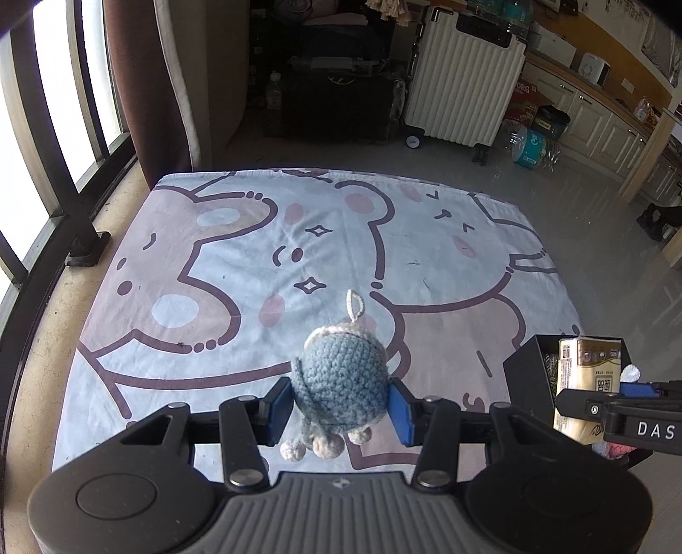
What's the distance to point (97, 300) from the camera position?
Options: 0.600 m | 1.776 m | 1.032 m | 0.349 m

0.349 m

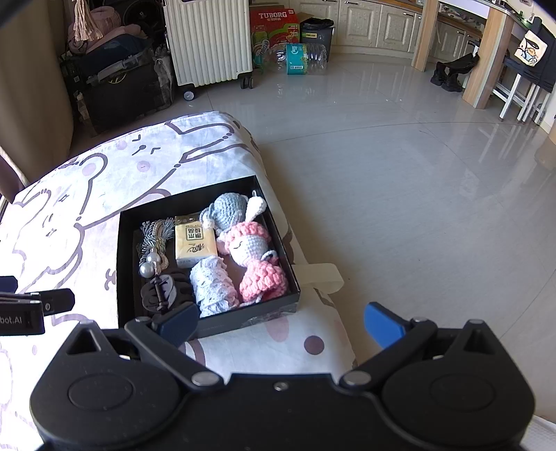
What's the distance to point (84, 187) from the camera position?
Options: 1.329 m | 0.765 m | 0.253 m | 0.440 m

0.440 m

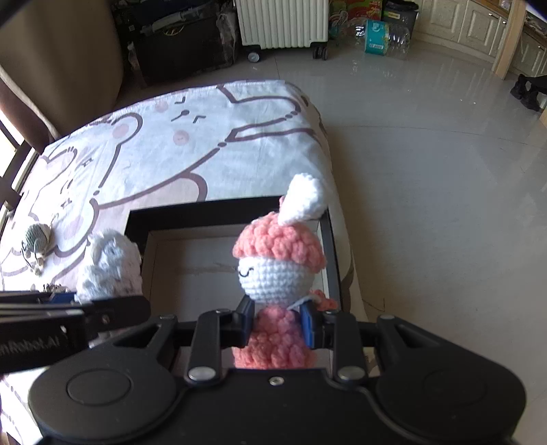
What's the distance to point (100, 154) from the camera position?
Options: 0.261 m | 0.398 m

0.398 m

